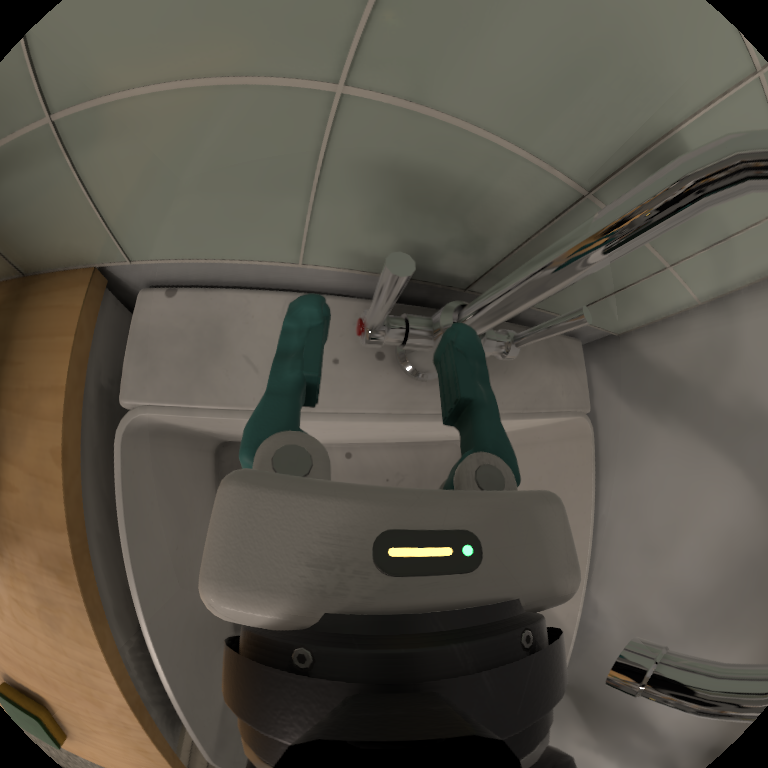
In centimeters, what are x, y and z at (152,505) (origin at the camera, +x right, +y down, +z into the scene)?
(-23.4, 12.3, 22.5)

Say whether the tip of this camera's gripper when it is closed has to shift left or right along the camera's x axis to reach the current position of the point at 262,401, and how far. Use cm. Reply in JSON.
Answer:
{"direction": "left", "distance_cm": 3.3}

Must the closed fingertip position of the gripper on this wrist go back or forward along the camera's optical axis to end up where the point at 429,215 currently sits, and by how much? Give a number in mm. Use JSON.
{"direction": "forward", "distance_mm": 47}

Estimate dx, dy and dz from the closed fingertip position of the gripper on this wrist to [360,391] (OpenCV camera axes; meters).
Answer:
(-0.021, 0.028, 0.138)

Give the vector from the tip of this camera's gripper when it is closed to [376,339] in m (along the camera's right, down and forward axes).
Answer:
(-0.006, -0.010, 0.088)

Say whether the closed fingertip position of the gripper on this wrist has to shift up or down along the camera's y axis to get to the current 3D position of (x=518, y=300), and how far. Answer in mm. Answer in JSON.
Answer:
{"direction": "up", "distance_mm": 25}

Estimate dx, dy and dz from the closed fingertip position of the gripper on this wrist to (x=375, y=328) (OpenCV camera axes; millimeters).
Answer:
(-6, -16, 80)

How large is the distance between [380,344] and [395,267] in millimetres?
84

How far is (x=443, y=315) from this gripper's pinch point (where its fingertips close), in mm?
101

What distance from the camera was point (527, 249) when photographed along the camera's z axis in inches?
7.75

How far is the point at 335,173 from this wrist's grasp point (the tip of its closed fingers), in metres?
0.095

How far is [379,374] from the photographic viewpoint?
26.8 cm

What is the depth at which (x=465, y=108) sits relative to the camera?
0.296ft

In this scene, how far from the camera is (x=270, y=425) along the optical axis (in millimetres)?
71

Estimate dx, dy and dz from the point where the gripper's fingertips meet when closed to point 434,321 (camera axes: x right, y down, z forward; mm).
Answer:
(37, -25, 97)

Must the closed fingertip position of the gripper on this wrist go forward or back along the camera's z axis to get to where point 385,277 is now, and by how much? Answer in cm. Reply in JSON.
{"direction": "forward", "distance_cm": 2.0}

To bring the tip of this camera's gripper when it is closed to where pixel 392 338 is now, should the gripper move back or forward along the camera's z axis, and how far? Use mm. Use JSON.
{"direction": "forward", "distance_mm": 94}

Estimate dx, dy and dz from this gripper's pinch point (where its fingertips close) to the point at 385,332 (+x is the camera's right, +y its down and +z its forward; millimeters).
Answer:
(1, -15, 87)
